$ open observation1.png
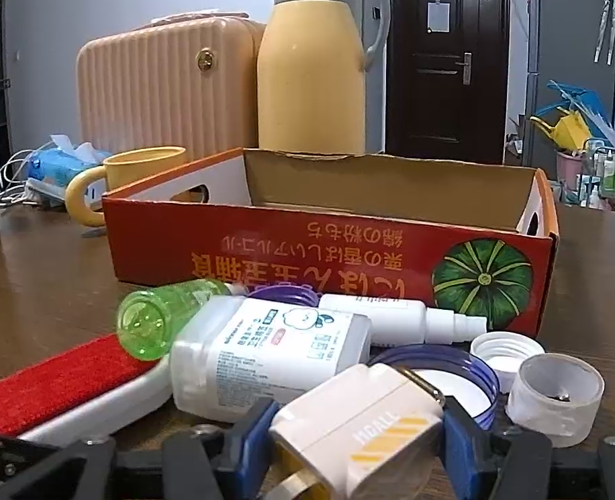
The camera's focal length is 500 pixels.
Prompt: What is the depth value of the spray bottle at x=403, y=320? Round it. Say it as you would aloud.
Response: Twenty-seven centimetres.

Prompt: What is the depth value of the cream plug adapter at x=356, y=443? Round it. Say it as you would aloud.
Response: Eleven centimetres.

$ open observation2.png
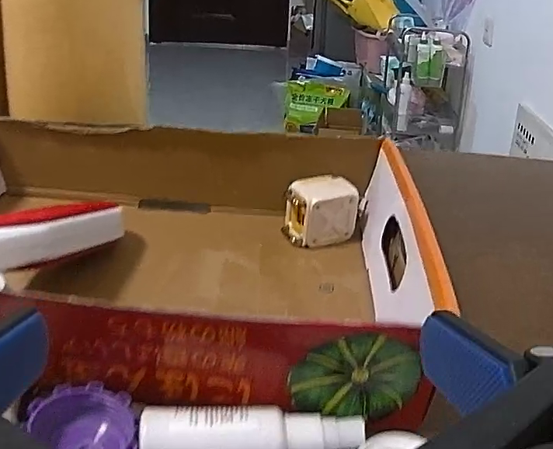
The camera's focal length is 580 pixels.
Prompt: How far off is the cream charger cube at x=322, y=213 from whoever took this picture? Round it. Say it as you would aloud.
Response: Forty centimetres.

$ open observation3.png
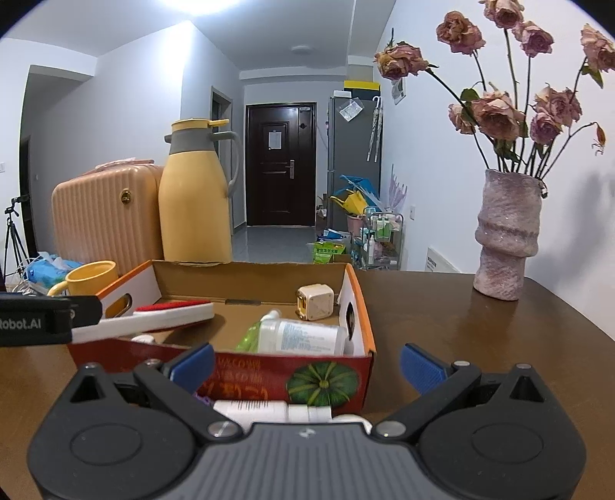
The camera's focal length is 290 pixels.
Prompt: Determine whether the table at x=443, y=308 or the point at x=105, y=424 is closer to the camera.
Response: The point at x=105, y=424.

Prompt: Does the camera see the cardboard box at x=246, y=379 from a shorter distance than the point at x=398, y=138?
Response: Yes.

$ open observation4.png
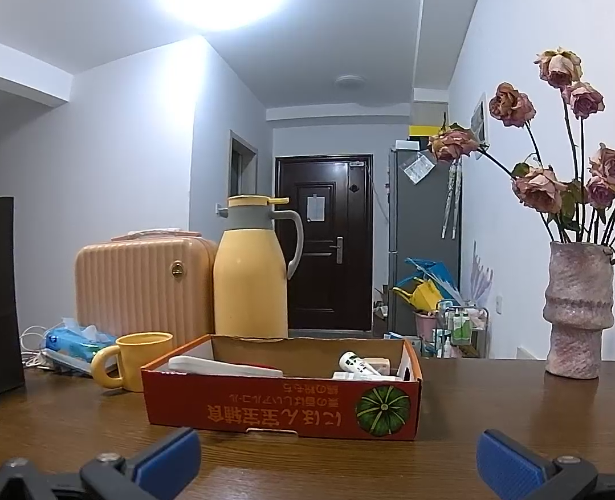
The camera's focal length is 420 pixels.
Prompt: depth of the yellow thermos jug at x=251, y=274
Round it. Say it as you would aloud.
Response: Seventy-four centimetres.

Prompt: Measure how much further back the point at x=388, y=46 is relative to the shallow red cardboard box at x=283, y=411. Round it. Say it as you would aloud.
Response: Two hundred eighty-five centimetres.

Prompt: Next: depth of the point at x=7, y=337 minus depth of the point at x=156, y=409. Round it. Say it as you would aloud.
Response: Eleven centimetres.

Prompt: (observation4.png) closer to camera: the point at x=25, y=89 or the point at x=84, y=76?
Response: The point at x=25, y=89.

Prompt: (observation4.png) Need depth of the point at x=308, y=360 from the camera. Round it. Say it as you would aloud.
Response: Sixty-five centimetres.

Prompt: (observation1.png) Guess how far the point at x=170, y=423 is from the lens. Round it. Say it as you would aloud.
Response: Twenty-two centimetres.

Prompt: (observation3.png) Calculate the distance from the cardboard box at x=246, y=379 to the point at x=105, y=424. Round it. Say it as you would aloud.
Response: Eighteen centimetres.

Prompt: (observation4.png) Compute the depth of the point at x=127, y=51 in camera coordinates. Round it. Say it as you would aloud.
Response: Three hundred fourteen centimetres.

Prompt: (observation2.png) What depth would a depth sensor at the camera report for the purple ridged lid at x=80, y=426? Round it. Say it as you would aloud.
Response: Twenty-four centimetres.

